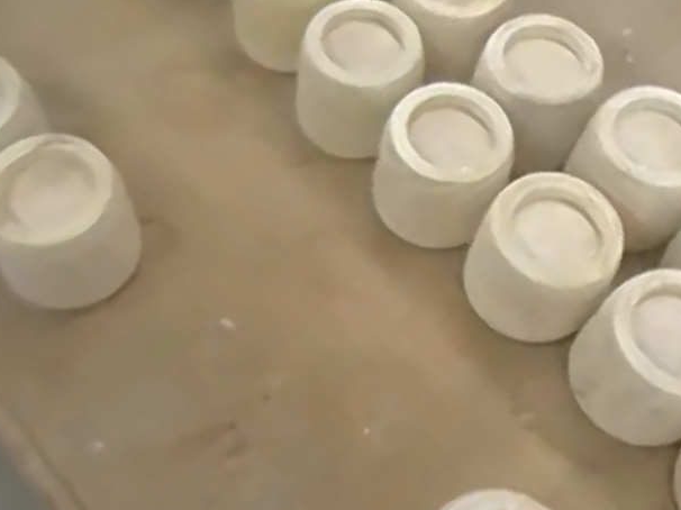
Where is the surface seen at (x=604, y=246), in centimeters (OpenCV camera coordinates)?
(24.2, -0.8, 80.7)

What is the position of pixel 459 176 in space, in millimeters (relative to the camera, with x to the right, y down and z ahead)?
(113, -74, 834)

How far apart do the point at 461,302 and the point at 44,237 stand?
1.315 feet

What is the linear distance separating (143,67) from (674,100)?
0.59 metres

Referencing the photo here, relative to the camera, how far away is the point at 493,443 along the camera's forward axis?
2.720 ft

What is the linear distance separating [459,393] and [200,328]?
26.3 cm

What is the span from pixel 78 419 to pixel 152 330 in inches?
4.39

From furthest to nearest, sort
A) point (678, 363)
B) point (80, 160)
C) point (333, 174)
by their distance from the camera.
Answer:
point (333, 174), point (80, 160), point (678, 363)

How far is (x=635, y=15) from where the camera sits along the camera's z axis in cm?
105.4

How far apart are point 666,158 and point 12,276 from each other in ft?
2.02

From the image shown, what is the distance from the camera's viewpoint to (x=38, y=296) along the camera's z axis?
0.81m

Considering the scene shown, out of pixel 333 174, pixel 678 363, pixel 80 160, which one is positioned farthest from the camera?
pixel 333 174

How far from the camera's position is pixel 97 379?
856mm

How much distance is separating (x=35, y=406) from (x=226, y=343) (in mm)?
185

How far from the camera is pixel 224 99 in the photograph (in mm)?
1011

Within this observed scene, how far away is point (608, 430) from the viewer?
821 millimetres

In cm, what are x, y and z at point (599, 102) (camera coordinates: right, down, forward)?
(26.3, -15.5, 88.6)

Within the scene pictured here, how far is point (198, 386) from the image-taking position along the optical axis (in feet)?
2.79

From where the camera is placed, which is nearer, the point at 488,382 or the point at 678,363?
the point at 678,363

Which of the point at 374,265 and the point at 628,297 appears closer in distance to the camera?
the point at 628,297

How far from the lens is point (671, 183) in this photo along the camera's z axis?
0.83 m

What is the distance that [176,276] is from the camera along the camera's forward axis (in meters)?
0.93

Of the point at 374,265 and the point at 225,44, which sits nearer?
the point at 374,265
